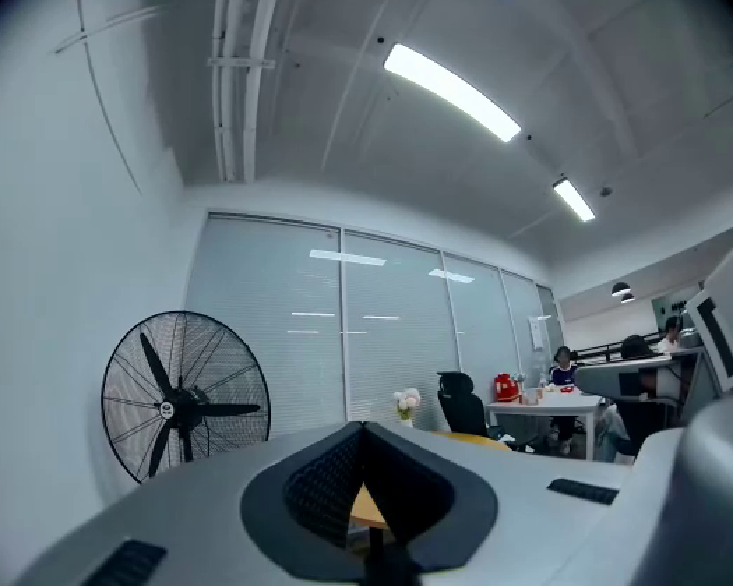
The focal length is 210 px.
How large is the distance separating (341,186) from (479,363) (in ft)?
7.534

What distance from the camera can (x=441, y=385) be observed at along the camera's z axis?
1.407m

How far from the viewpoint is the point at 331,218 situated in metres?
1.832

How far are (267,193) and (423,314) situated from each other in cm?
174.8

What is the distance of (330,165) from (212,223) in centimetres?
131.8

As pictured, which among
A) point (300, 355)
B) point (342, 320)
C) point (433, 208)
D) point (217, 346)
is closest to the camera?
point (217, 346)

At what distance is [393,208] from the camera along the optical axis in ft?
7.253

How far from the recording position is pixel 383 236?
6.495 feet

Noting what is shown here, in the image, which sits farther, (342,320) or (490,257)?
(490,257)

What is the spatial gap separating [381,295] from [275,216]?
108.0 centimetres

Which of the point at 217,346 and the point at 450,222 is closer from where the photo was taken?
the point at 217,346

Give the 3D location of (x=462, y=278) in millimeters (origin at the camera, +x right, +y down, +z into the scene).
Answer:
(1096, -182, 2286)

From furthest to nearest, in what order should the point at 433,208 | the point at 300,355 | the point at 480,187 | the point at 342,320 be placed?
the point at 480,187
the point at 433,208
the point at 342,320
the point at 300,355

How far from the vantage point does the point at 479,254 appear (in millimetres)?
2615

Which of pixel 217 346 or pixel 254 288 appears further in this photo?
pixel 254 288

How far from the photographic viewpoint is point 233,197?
5.026 ft

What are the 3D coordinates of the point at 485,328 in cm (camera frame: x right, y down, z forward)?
(133.8, 38.0, 215.6)

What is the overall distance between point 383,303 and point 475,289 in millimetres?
1286

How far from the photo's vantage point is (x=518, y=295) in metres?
2.758

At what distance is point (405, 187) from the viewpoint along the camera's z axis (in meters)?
2.442

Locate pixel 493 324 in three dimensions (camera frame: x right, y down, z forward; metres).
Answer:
(1.508, 0.347, 2.250)

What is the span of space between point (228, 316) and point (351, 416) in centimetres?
107.4

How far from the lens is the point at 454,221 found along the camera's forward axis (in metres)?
2.630
